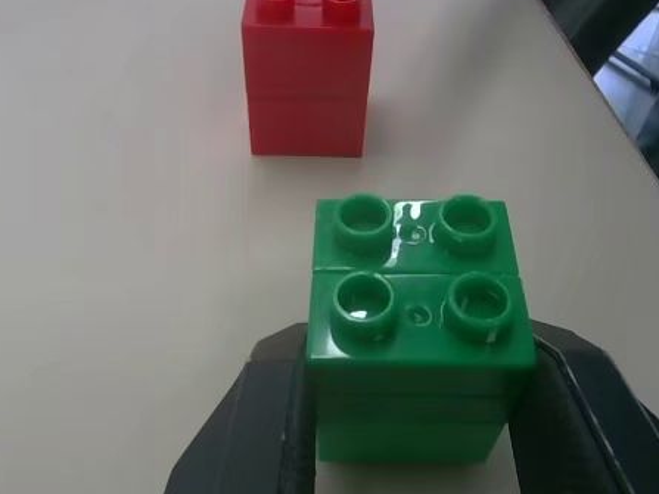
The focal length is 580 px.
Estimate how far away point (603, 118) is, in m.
0.19
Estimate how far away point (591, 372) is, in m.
0.07
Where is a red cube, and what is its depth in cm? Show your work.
Location: (308, 16)
Endpoints: (244, 53), (371, 56)
Apparent span = √((371 − 244)² + (56 − 53)²) = 127 px
Actual span ≈ 3.3 cm
Depth = focal length × actual span / apparent span = 580 × 3.3 / 127 = 15.1 cm
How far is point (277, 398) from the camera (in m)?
0.07
